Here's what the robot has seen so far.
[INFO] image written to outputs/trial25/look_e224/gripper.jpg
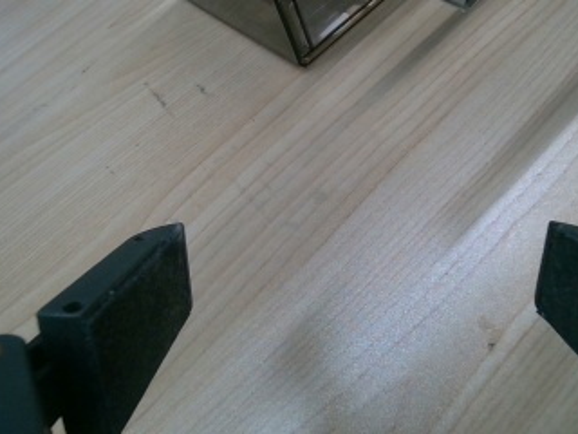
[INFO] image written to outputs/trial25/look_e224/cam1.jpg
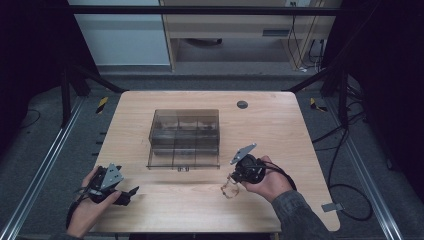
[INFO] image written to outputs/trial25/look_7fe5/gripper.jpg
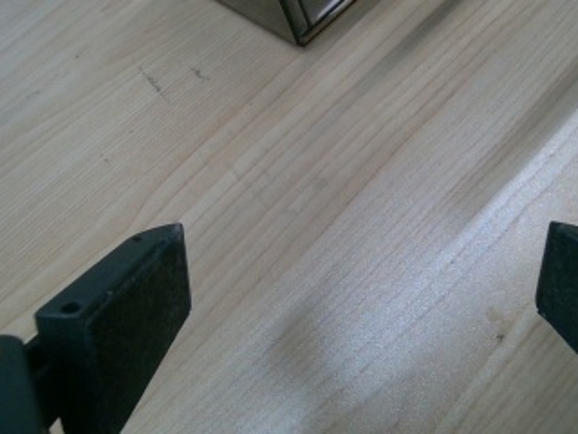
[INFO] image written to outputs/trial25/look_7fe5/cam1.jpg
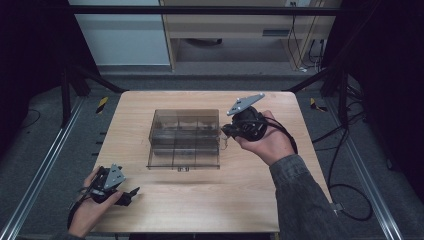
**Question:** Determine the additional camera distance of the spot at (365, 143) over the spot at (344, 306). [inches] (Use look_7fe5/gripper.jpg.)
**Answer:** About 0.9 inches further away.

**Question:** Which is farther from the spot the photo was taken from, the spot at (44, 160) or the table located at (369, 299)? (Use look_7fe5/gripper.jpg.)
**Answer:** The more distant is the spot at (44, 160).

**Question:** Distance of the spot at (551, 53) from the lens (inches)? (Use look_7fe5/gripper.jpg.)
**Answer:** 5.5 inches.

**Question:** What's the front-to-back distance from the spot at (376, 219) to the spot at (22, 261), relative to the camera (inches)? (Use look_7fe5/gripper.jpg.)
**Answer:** Around 2.0 inches, I think.

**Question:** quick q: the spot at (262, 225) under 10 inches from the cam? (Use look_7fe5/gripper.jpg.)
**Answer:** yes

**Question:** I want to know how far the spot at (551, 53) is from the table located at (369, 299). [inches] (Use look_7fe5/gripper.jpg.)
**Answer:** Close to 4.6 inches.

